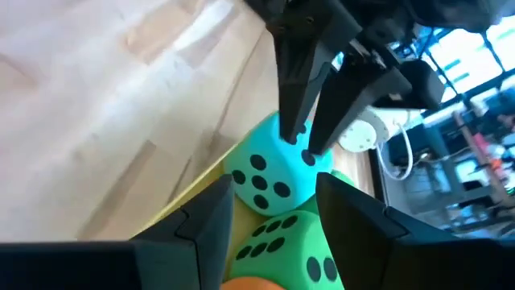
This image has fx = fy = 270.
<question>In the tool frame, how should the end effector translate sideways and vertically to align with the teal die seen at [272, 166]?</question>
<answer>4 mm right, 44 mm down</answer>
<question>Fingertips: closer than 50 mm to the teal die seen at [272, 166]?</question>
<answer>No</answer>
